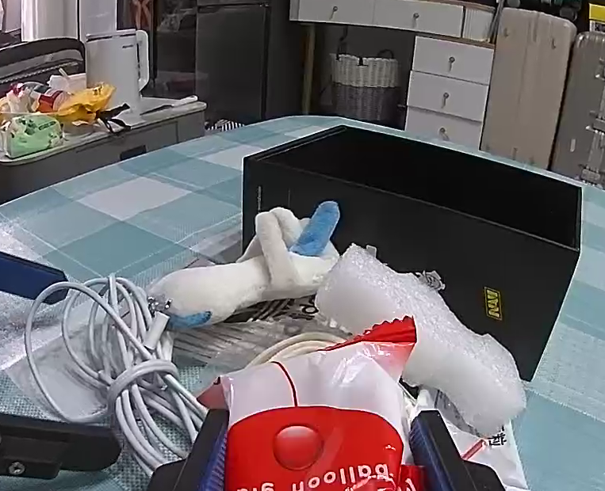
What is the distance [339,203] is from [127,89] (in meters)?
1.130

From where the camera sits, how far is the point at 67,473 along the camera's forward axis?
0.154 m

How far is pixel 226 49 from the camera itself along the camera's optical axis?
8.261ft

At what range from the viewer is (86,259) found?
30.8 cm

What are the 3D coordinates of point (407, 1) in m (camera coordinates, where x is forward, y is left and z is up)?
(1.983, -0.460, 1.121)

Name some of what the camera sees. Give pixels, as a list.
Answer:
- cable (119,343)

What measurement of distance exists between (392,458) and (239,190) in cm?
36.1

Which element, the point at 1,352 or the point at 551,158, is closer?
the point at 1,352

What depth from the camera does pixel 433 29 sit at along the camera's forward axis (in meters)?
1.953

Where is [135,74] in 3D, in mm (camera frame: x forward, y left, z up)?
(1193, 444, 464)

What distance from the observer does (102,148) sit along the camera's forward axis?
41.62 inches

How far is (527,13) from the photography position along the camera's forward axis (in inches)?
66.53

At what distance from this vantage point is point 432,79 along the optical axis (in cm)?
202.0

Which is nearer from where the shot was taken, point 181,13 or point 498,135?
point 498,135

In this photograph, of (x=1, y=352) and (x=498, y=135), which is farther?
(x=498, y=135)

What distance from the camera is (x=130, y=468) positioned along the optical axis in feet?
0.523

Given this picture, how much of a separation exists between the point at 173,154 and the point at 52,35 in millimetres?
3809

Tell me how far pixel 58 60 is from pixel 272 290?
217.9cm
